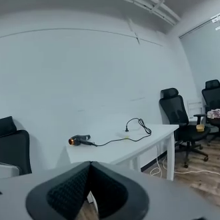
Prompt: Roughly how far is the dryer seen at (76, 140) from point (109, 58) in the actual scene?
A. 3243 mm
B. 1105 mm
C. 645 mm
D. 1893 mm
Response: B. 1105 mm

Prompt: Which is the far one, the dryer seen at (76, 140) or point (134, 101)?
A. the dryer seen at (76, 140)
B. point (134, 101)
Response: B. point (134, 101)

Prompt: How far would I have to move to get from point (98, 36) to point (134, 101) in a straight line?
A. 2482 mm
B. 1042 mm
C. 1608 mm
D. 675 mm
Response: B. 1042 mm

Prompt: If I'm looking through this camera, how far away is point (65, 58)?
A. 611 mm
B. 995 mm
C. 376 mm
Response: B. 995 mm

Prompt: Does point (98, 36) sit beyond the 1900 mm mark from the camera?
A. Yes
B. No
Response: B. No

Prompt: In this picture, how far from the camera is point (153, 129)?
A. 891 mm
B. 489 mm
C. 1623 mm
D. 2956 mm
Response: A. 891 mm

